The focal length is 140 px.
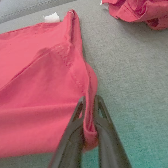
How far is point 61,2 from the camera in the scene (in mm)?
541

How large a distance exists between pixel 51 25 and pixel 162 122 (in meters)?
0.223

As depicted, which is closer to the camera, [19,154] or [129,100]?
[19,154]

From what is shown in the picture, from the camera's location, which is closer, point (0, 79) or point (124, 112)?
point (124, 112)

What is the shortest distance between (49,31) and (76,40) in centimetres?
6.7

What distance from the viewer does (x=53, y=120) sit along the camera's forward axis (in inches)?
4.36

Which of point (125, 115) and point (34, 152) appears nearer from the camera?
point (34, 152)

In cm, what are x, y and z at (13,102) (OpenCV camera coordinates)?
(-6.7, 1.7, 13.7)

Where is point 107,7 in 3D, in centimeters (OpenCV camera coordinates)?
(4.2, -13.6, 25.6)

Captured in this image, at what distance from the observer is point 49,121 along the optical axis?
0.111 meters

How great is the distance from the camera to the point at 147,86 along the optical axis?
0.139 m

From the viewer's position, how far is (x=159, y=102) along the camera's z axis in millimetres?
128

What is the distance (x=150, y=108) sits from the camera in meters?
0.126

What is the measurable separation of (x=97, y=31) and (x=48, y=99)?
136 millimetres

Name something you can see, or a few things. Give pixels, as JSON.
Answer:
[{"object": "garment", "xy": [5, 88]}]

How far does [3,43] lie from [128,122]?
238 millimetres

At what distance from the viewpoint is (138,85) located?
0.468ft

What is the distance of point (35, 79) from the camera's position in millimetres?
135
